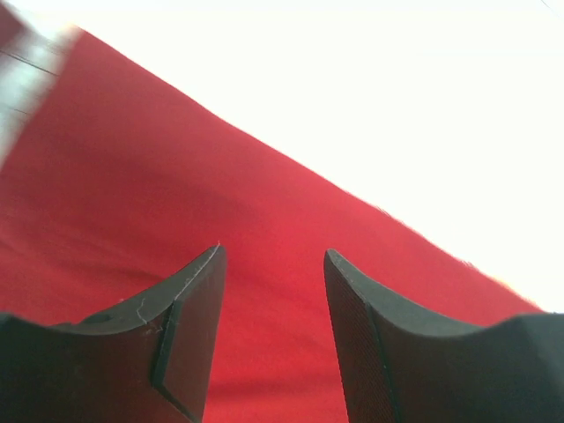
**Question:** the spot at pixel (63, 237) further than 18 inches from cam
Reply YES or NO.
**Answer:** NO

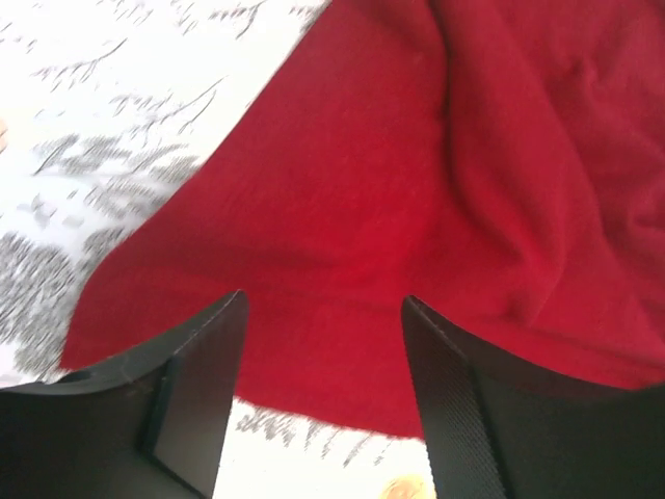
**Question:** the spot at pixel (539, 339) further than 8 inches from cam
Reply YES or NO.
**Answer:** YES

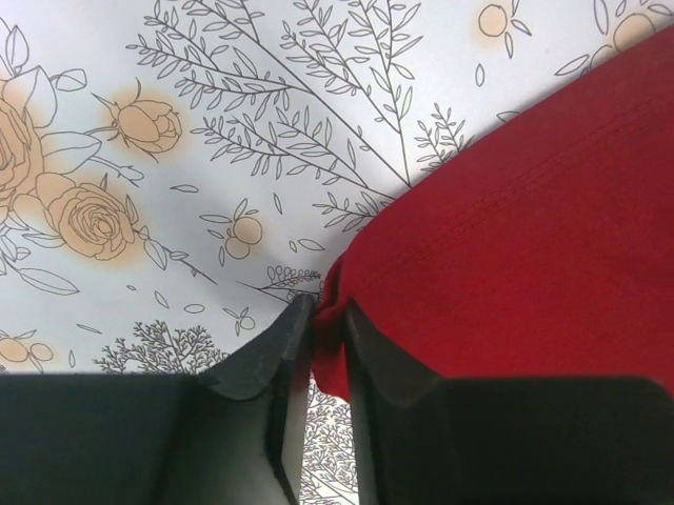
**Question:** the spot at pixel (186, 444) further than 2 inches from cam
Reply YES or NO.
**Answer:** NO

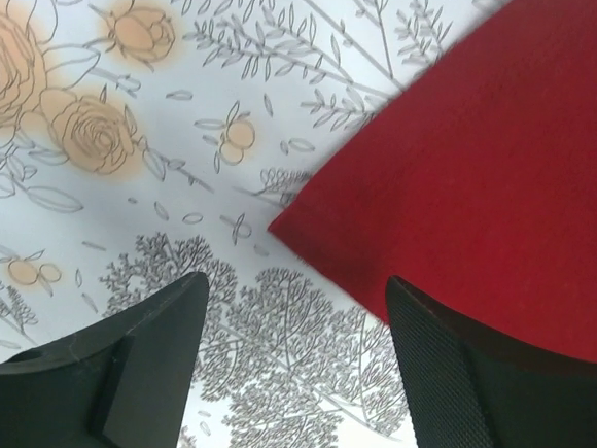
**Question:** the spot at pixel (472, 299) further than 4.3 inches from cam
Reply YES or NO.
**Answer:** YES

